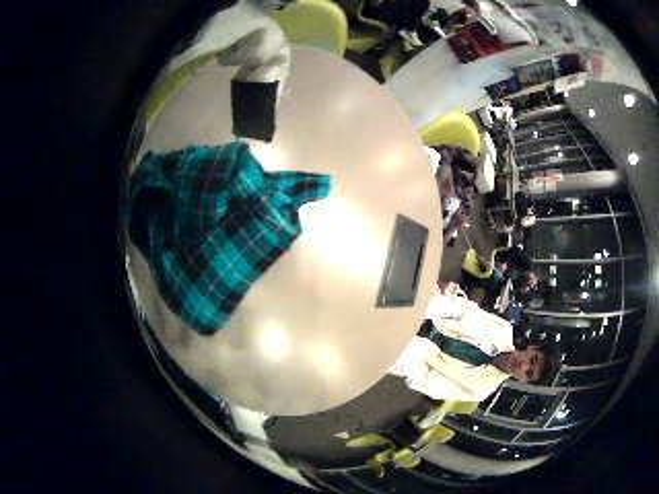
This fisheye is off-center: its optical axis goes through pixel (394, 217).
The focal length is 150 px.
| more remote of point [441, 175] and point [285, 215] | point [441, 175] |
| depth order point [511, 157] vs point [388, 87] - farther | point [511, 157] |
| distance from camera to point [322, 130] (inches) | 10.3 |
